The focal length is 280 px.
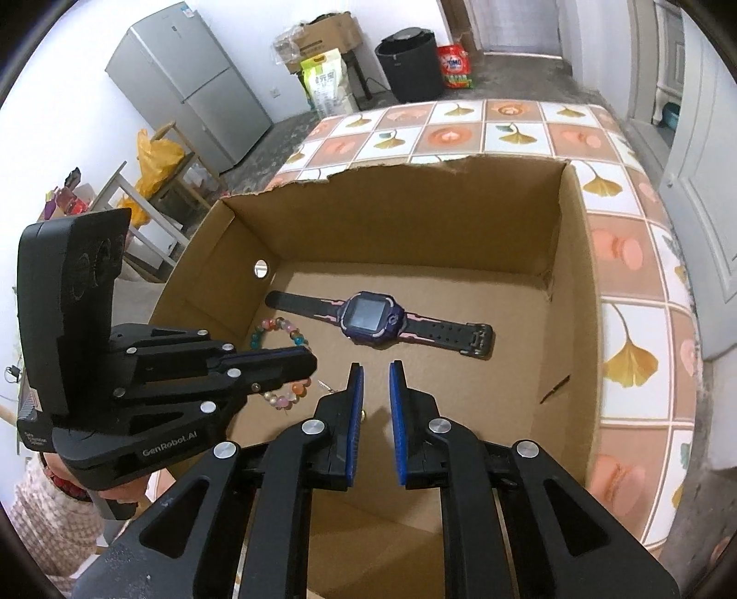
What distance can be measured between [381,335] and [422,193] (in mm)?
110

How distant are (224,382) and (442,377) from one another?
148 millimetres

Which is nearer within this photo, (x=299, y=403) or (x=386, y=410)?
(x=386, y=410)

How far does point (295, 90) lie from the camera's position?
174.5 centimetres

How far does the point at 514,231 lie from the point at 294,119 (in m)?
2.465

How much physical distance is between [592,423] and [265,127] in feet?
8.853

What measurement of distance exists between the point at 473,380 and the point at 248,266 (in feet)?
0.809

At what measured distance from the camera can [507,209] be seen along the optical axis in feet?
0.525

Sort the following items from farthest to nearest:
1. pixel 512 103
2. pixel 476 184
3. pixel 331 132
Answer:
pixel 331 132, pixel 512 103, pixel 476 184

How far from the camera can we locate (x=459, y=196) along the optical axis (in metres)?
0.167

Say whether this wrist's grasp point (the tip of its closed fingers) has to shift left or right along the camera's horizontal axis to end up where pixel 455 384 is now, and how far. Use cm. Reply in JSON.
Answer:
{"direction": "right", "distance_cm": 5.6}

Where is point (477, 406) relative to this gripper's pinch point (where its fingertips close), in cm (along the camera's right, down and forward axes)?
(7.0, 3.6, 5.1)

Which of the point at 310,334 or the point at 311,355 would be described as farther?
the point at 310,334

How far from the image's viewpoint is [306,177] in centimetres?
41.1

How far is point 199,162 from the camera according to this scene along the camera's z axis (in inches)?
58.51

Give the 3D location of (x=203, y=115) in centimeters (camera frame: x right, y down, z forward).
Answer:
(-125.4, -135.5, 141.6)

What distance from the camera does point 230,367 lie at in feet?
0.422

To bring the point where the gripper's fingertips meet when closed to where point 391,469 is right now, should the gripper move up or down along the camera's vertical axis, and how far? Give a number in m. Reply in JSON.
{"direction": "down", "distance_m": 0.084}

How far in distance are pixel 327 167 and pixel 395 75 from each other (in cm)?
139.4

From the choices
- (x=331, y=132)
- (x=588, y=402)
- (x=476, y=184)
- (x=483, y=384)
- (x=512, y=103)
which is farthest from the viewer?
(x=331, y=132)

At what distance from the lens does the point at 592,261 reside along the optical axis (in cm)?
9.0

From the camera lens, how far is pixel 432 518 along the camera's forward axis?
0.152 metres

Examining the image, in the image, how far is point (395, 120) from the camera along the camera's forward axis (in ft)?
1.395

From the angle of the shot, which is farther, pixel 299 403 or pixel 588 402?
pixel 299 403

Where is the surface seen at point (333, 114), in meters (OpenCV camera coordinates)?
(-0.256, -1.129, 1.405)

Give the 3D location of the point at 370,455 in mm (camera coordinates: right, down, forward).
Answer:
(-4, 114, 189)

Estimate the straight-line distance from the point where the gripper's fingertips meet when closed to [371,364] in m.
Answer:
0.096
